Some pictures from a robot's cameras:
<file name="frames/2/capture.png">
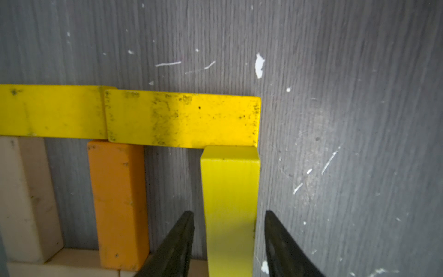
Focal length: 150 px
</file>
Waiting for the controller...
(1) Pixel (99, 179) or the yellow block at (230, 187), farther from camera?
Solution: pixel (99, 179)
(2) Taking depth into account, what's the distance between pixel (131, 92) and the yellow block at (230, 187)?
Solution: They're about 7.3 cm apart.
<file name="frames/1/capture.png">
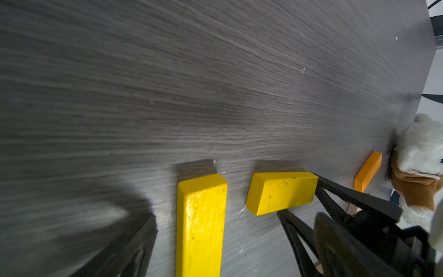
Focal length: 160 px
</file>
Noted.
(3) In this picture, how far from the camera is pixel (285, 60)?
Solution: The camera is 13.0 cm from pixel (285, 60).
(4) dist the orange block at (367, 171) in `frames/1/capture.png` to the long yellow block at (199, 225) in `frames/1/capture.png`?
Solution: The distance is about 34.4 cm.
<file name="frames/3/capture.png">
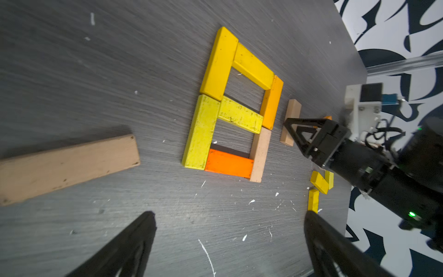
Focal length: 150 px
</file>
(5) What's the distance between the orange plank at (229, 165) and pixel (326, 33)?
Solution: 45.5 cm or so.
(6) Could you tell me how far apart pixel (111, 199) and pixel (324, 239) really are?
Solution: That's roughly 18.6 cm.
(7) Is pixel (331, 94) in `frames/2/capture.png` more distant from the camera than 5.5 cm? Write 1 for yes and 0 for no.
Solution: 1
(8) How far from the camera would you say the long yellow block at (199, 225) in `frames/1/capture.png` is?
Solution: Estimated at 10.3 cm.
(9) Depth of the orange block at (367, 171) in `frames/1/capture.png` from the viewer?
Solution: Its depth is about 29.4 cm.
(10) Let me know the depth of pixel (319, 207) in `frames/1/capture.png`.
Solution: Around 23.4 cm.
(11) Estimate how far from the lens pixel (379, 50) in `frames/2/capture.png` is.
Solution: Roughly 8.7 cm.
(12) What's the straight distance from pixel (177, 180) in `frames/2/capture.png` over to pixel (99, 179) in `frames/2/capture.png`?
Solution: ~4.7 cm
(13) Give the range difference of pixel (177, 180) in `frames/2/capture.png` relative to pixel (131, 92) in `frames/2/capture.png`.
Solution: It's 2.2 cm farther away.
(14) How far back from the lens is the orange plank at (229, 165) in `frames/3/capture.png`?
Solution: Somewhere near 22.9 cm.
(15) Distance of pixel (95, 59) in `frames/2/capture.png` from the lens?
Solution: It's roughly 9.9 cm from the lens.
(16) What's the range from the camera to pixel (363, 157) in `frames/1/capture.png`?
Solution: Roughly 29.6 cm from the viewpoint.
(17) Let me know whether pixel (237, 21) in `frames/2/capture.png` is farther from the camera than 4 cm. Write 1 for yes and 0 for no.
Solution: 1
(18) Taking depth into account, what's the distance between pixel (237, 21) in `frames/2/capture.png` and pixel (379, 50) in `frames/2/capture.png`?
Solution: Around 8.2 cm, point to point.
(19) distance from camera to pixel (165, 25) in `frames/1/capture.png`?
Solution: I'd estimate 8.2 cm.
